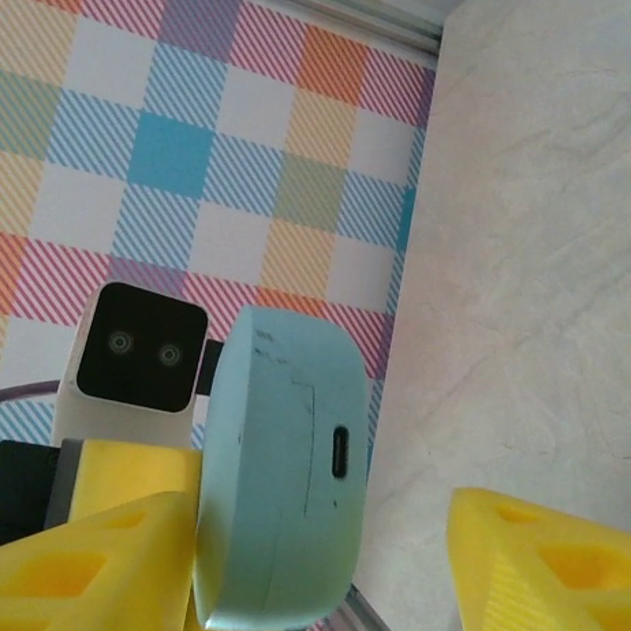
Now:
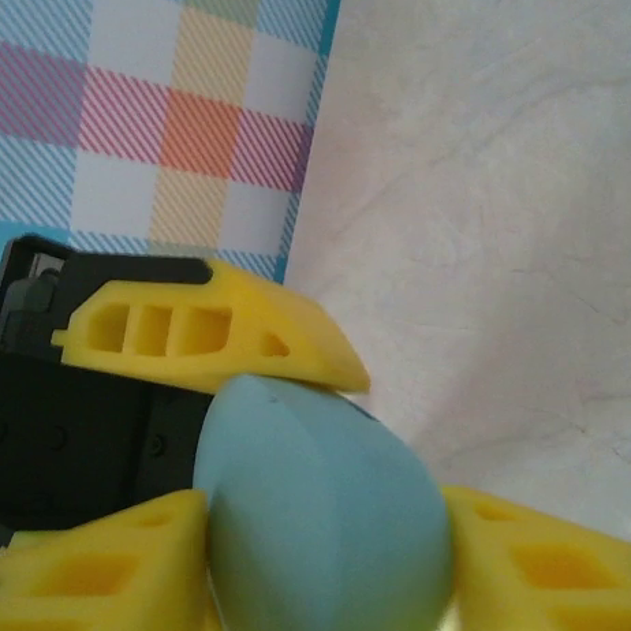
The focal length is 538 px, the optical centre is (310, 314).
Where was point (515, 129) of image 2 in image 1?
[601, 305]
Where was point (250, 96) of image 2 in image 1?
[333, 290]
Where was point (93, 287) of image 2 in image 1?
moved
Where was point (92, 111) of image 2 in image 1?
hidden
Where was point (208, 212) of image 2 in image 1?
hidden
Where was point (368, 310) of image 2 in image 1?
hidden
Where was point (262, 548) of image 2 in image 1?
moved
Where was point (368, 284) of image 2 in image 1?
[459, 475]
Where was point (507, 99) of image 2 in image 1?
[587, 276]
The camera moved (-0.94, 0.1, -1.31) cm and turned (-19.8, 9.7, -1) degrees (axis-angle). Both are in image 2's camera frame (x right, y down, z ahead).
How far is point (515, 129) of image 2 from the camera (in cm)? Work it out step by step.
In image 1: (601, 305)
Lens distortion: small
With the camera's turn undone = (601, 305) rotated by (19.8, -9.7, 1) degrees = (508, 122)
Disparity in x = 508 - 515 = -7 px, too small to triangulate
Estimated depth ~ 37.8 cm
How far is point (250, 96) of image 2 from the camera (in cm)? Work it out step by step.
In image 1: (333, 290)
Lens distortion: small
With the camera's turn undone = (333, 290) rotated by (19.8, -9.7, 1) degrees = (241, 91)
Disparity in x = 241 - 250 = -9 px, too small to triangulate
Estimated depth ~ 64.9 cm
